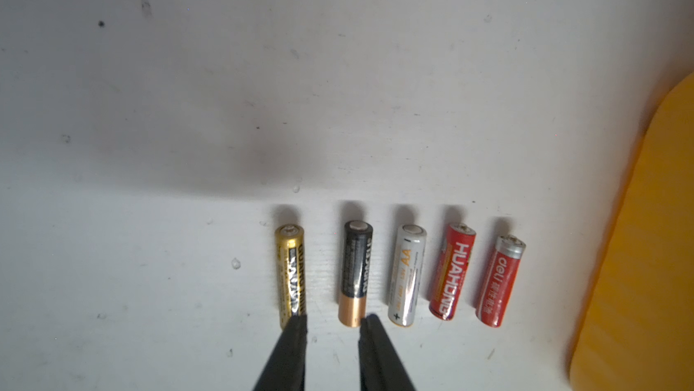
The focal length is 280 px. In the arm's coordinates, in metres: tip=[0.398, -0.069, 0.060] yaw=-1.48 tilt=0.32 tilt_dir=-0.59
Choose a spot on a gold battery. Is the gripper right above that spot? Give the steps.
Gold battery: at (288, 232)
Spot straight below the gripper: (317, 256)
Offset right in the picture ≈ -0.013 m
Offset up in the picture ≈ 0.017 m
Picture right, in the arm's axes = (cos(yaw), sin(yaw)) = (cos(-1.48), sin(-1.48)) = (0.091, -0.996)
Picture up, in the arm's axes = (-sin(yaw), cos(yaw)) = (0.996, 0.091)
Move = offset right * picture right + offset up * picture up = -0.013 * (0.091, -0.996) + 0.017 * (0.996, 0.091) = (0.016, 0.014) m
New position = tip + move = (0.398, -0.069) + (0.016, 0.014) = (0.414, -0.055) m
Distance to move = sqrt(0.016^2 + 0.014^2) = 0.021 m
Lined up (within 0.02 m)? 0.021 >= 0.02, so no
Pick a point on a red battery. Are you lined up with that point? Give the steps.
Red battery: at (459, 239)
Spot straight below the gripper: (317, 256)
Offset right in the picture ≈ 0.070 m
Offset up in the picture ≈ 0.008 m
Picture right, in the arm's axes = (cos(yaw), sin(yaw)) = (cos(-1.48), sin(-1.48)) = (0.091, -0.996)
Picture up, in the arm's axes = (-sin(yaw), cos(yaw)) = (0.996, 0.091)
Move = offset right * picture right + offset up * picture up = 0.070 * (0.091, -0.996) + 0.008 * (0.996, 0.091) = (0.014, -0.069) m
New position = tip + move = (0.398, -0.069) + (0.014, -0.069) = (0.412, -0.138) m
Distance to move = sqrt(0.014^2 + (-0.069)^2) = 0.070 m
Lined up (within 0.02 m)? 0.070 >= 0.02, so no
